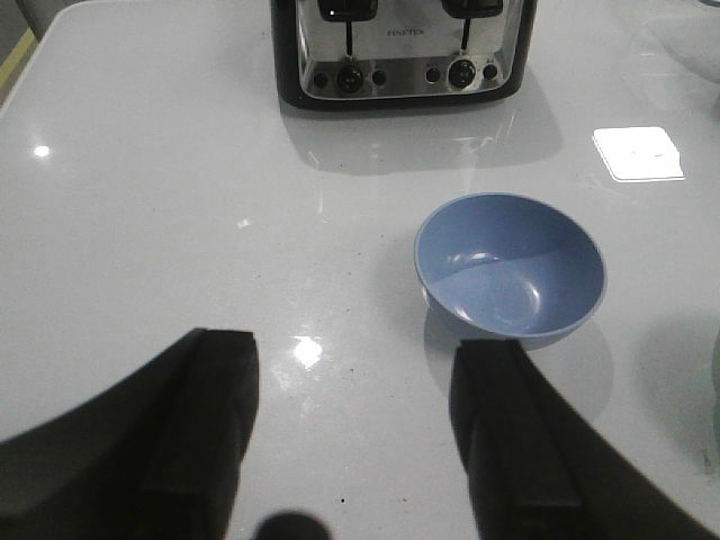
Say whether the surface at <191, 245> sits closer to the lens than the surface at <340, 407> does.
[1] No [2] Yes
[1] No

Tell me how far it is between the surface at <340, 407> and the surface at <191, 245>.
[1] 4 inches [2] 8 inches
[2] 8 inches

What's the distance from my viewpoint to the surface at <29, 378>?
[1] 16 inches [2] 25 inches
[1] 16 inches

which is nearer, the surface at <11, 336> or the surface at <150, 115>
[1] the surface at <150, 115> [2] the surface at <11, 336>
[2] the surface at <11, 336>

Compare the depth of the surface at <196, 174> and the surface at <524, 289>. Which is farther?
[1] the surface at <196, 174> [2] the surface at <524, 289>
[1] the surface at <196, 174>

